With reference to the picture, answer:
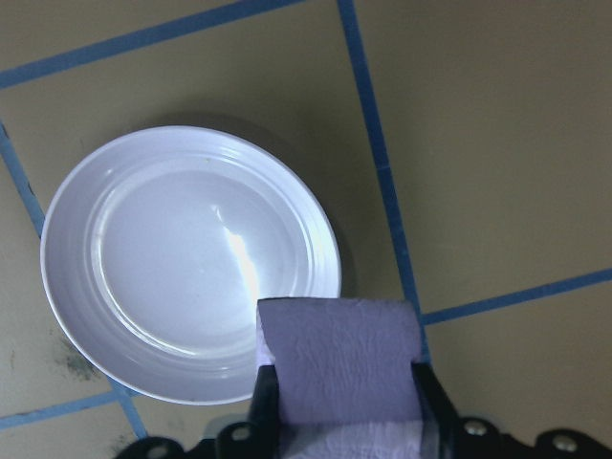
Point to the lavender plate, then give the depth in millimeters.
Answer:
[143,268], 318 millimeters

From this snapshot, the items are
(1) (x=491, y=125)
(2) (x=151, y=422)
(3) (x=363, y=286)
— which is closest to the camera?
(1) (x=491, y=125)

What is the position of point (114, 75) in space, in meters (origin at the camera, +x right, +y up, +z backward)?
(-0.126, 0.097, -0.281)

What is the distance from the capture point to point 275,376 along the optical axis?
144mm

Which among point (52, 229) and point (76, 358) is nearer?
point (52, 229)

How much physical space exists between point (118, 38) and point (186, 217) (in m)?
0.12

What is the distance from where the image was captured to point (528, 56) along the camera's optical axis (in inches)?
11.12

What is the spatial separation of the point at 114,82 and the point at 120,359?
19.4 centimetres

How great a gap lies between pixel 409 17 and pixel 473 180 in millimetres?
115

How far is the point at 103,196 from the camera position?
29.7 centimetres

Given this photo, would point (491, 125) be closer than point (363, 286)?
Yes

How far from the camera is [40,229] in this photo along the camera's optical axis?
1.021 feet

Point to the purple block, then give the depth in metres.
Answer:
[339, 359], 0.152 metres

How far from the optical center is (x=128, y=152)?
11.17 inches

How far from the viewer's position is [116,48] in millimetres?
277

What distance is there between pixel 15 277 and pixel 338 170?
0.25 metres

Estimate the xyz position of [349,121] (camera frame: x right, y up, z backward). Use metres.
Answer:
(0.025, 0.070, -0.293)

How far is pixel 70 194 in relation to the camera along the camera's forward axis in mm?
287

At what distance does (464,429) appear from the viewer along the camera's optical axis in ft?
0.36
